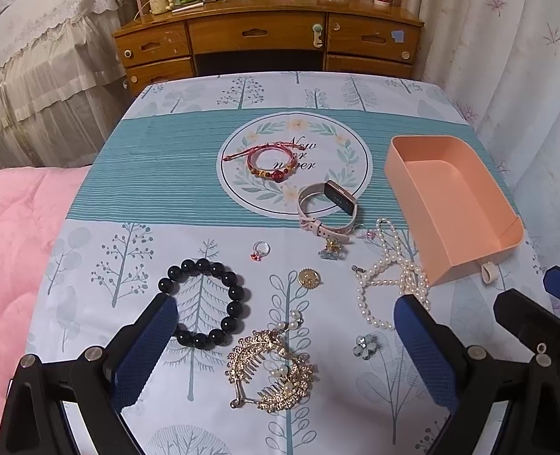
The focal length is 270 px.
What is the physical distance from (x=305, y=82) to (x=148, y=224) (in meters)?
0.381

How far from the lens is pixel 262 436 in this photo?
0.180 m

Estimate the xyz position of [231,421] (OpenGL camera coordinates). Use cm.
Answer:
(-4.3, -16.7, -18.8)

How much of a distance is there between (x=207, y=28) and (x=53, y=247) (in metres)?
0.883

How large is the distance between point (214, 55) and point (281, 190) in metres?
0.845

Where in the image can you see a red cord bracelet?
(269, 161)

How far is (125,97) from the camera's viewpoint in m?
1.026

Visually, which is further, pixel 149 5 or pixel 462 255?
pixel 149 5

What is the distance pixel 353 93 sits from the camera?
0.444 metres

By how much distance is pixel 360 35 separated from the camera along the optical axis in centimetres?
74.0

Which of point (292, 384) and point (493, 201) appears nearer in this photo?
point (292, 384)

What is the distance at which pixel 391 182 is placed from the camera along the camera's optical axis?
1.038 feet

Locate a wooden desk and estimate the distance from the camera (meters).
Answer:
(267, 39), 0.796 meters

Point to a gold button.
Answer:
(309,279)

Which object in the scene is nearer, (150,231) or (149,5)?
(150,231)

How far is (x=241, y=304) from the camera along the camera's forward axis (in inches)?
9.46

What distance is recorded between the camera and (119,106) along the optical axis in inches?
40.07

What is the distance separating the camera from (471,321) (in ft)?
0.718

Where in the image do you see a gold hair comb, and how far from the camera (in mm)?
(272,373), 211 mm

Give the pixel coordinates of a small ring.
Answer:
(261,250)

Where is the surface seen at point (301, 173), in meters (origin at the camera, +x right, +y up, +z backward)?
(0.027, 0.068, -0.334)

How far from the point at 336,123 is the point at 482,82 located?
0.478 m

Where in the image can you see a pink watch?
(329, 212)
